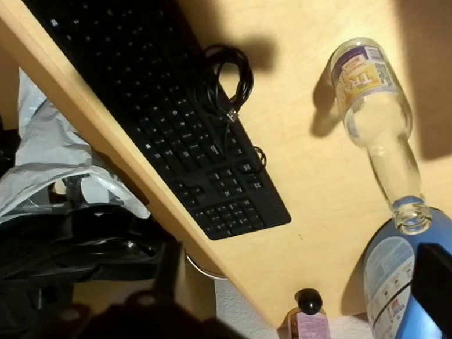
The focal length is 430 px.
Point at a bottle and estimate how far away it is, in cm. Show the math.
Location: (305, 318)
Edge pixels: (287, 324), (326, 318)
Size in pixels = √((326 - 287)² + (324 - 318)²) = 39 px
True size ≈ 7.8 cm
Depth = focal length · true size / size in pixels = 430 · 7.8 / 39 = 86.0 cm
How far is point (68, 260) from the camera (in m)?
0.707
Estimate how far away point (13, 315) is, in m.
0.895
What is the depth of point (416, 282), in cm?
15.8
